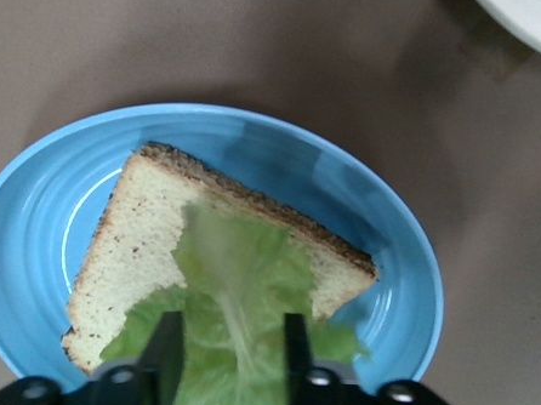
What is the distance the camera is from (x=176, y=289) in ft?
0.66

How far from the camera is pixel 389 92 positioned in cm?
17.3

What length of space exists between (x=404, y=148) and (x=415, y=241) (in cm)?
3.7

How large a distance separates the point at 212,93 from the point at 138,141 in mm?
33

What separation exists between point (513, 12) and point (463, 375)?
19.0 centimetres

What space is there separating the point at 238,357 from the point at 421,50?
0.419ft

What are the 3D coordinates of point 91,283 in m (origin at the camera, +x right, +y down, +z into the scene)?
(-0.077, 0.034, 0.202)

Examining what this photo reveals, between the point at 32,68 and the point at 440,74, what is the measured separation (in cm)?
15.6

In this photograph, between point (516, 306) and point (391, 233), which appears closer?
point (391, 233)

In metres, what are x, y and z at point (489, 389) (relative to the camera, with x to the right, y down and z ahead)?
(0.117, 0.100, 0.257)

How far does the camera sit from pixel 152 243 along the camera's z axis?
0.624 ft

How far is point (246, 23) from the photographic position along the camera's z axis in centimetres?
16.4

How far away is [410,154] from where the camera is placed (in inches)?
7.35

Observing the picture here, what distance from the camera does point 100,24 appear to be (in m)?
0.17

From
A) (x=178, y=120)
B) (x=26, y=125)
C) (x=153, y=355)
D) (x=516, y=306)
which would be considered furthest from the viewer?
(x=516, y=306)

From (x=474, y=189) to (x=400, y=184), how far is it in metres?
0.03

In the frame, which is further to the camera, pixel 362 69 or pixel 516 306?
pixel 516 306

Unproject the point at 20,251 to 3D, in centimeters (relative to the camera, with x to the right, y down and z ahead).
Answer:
(-11.0, 2.1, 20.6)

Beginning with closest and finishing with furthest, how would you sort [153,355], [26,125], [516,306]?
[153,355], [26,125], [516,306]

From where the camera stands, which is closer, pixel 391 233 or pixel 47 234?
pixel 391 233

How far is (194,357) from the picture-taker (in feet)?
0.58

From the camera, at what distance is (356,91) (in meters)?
0.17

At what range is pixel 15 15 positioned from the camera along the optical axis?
16.8 cm
